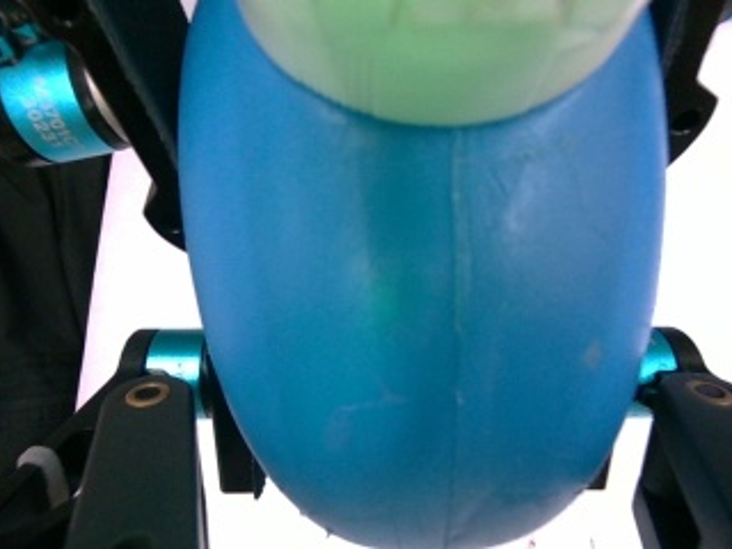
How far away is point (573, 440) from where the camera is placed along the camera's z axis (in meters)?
0.058

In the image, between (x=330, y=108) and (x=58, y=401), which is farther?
(x=58, y=401)

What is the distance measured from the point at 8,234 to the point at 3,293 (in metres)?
0.041

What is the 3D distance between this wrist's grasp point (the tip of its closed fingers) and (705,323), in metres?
0.255

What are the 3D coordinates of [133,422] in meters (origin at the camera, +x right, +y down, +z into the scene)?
(-0.029, 0.018, 0.060)

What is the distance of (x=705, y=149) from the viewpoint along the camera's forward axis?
0.317m

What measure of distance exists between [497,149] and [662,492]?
0.056m

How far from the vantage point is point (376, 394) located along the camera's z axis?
0.168 feet

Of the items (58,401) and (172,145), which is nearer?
(172,145)

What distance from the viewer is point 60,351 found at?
29.5 centimetres

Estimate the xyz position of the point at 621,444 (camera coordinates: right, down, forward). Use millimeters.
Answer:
(135, 90, 268)

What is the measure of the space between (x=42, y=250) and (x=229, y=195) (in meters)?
0.327

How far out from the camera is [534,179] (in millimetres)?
47

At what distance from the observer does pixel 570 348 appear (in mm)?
54

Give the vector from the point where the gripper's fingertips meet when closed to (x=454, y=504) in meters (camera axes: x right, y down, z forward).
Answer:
(0.007, 0.020, -0.056)

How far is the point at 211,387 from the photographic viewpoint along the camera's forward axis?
7.9 centimetres

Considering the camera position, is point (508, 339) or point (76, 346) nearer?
point (508, 339)

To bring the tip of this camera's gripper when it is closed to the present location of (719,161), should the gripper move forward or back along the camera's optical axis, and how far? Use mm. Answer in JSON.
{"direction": "forward", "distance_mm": 202}

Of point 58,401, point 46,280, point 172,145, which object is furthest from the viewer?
point 46,280

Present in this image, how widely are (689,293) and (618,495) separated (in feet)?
0.393

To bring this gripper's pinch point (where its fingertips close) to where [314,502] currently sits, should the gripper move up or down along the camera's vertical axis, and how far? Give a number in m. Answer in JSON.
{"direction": "down", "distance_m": 0.021}

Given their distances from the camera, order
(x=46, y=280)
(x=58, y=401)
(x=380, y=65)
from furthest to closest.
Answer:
(x=46, y=280), (x=58, y=401), (x=380, y=65)

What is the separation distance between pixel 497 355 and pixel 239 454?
0.049 m

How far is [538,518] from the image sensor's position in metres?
0.064

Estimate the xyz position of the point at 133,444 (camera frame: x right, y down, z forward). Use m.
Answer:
(-0.027, 0.020, 0.056)

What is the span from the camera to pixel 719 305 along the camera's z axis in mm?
289
